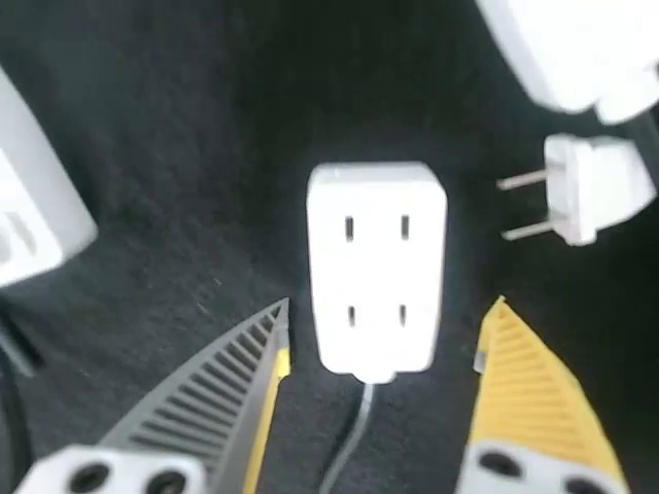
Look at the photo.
Is the distance from the camera to pixel (100,352) smaller than the distance from the camera to the white outlet socket at (377,266)?
1. No
2. Yes
1. No

i need the depth for pixel (252,235)
1. 12.4 cm
2. 2.6 cm
3. 4.4 cm
4. 7.4 cm
1. 12.4 cm

If you stretched a string from pixel (109,412) straight to pixel (427,282), how long would it be?
1. 16.1 cm
2. 23.2 cm
3. 33.6 cm
4. 11.1 cm
4. 11.1 cm

What's the depth to pixel (576,191)?
1. 15.2 cm
2. 4.9 cm
3. 10.4 cm
4. 7.2 cm
3. 10.4 cm

Please report the distance between the lens and pixel (333,83).
1. 10.9 cm
2. 7.4 cm
1. 10.9 cm

